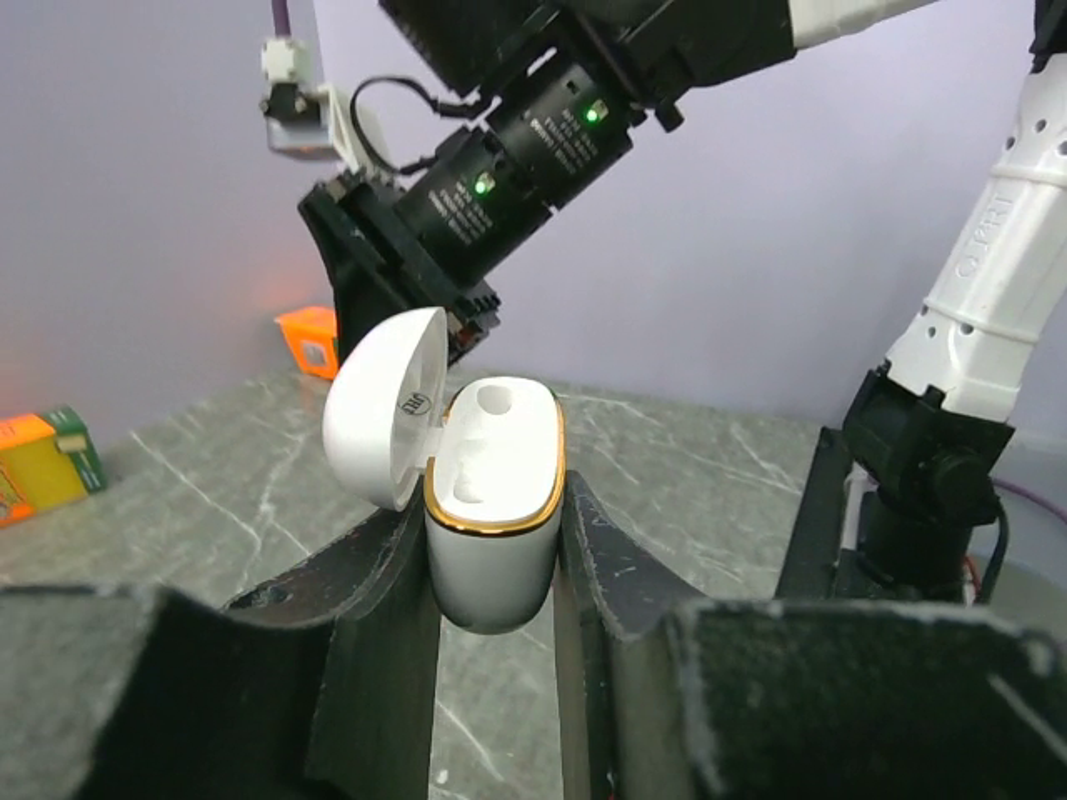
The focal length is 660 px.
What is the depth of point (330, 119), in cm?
30.8
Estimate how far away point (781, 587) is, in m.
0.476
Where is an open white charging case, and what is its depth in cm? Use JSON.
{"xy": [492, 500], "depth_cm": 10.5}
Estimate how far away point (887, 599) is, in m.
0.444
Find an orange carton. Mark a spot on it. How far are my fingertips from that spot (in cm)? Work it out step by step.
Where the fingertips would meet: pixel (505, 481), depth ≈ 14.9 cm
Orange carton: pixel (309, 339), depth ≈ 85.8 cm
Ahead = object depth − fingertip depth = 85.8 − 14.9 = 70.9 cm
Right of the fingertips ≈ -28.7 cm
Down from the fingertips ≈ -10.3 cm
Distance = √(ahead² + right² + down²) = √(70.9² + (-28.7)² + (-10.3)²) = 77.2 cm
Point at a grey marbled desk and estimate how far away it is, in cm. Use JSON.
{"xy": [200, 482], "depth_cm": 64.0}
